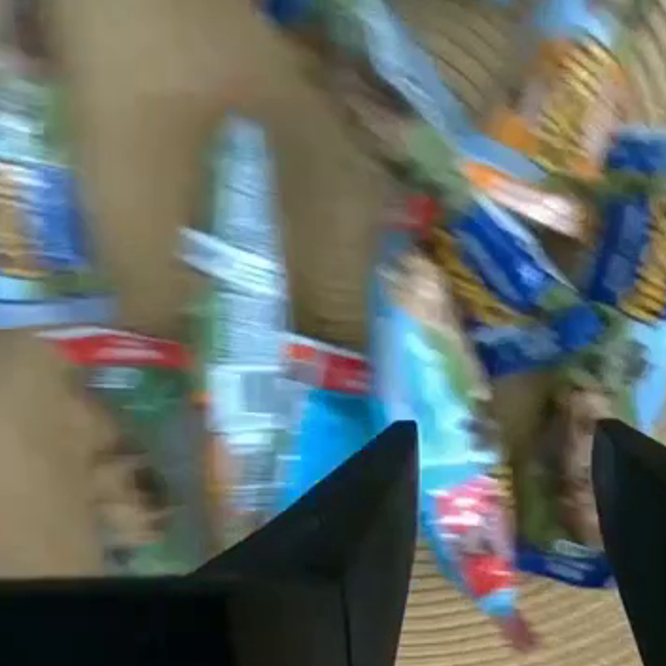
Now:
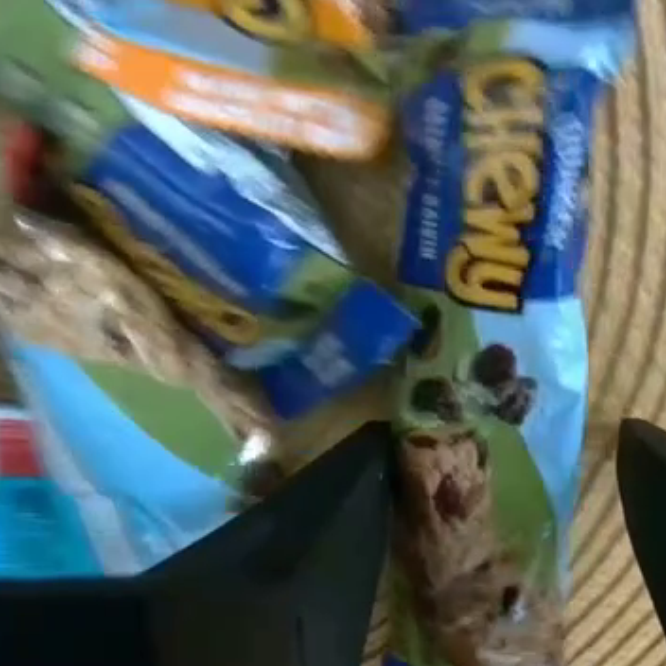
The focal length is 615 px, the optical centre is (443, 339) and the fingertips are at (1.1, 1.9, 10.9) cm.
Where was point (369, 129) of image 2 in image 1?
[581, 220]
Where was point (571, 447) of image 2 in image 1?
[657, 405]
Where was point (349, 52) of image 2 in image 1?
[582, 180]
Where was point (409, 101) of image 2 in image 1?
[610, 208]
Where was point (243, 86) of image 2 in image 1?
[526, 190]
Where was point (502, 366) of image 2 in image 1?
[638, 352]
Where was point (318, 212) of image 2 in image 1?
[551, 260]
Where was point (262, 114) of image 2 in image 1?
[531, 206]
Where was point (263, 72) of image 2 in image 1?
[536, 185]
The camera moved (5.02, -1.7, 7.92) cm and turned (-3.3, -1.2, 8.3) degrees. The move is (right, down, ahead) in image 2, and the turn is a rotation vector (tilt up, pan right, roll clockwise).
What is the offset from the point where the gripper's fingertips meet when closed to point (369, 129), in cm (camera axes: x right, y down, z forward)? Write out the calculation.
Same point in image 1: (581, 220)
Lens distortion: small
With the camera's turn undone = (581, 220) rotated by (3.3, 1.2, -8.3) degrees = (575, 162)
Disparity in x = 575 - 369 = 206 px
Pixels from centre = 575 - 443 = 132 px
Depth = (focal length * move right - pixels from centre * move ahead) / disparity = (615 * 5.02 - 132 * 7.92) / 206 = (3087.3 - 1045.44) / 206 = 2041.86 / 206 = 9.9 cm
Right of the camera = (x - centre x) * depth / focal length = (369 - 443) * 9.9 / 615 = -1.2 cm
Down from the camera = (y - centre y) * depth / focal length = (129 - 339) * 9.9 / 615 = -3.4 cm
Offset = (right, down, depth) - fingertips = (-1.2, -3.4, 9.9) - (1.1, 1.9, 10.9) = (-2.3, -5.3, -1.0) cm
Between the fingers? no
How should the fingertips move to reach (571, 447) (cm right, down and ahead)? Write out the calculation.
Same point in image 1: (657, 405)
Lens distortion: small
With the camera's turn undone = (657, 405) rotated by (3.3, 1.2, -8.3) degrees = (676, 337)
Disparity in y = 337 - 447 = -110 px
Pixels from centre = 337 - 339 = -2 px
Depth = (focal length * move down - pixels from centre * move ahead) / disparity = (615 * (-1.7) - (-2) * 7.92) / (-110) = (-1045.5 - (-15.84)) / (-110) = -1029.66 / (-110) = 9.4 cm
Right of the camera = (x - centre x) * depth / focal length = (571 - 443) * 9.4 / 615 = 2.0 cm
Down from the camera = (y - centre y) * depth / focal length = (447 - 339) * 9.4 / 615 = 1.7 cm
Offset = (right, down, depth) - fingertips = (2.0, 1.7, 9.4) - (1.1, 1.9, 10.9) = (0.9, -0.2, -1.5) cm
Between the fingers? yes
